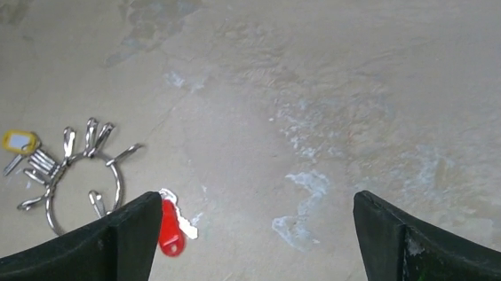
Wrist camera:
<question>From the wrist camera, does the red key show up left or right of the gripper?</question>
<answer>Left.</answer>
<question>Ignoring left-right and up-down, how far ahead of the fingers along the tool axis is the red key?</question>
<answer>About 4.8 cm.</answer>
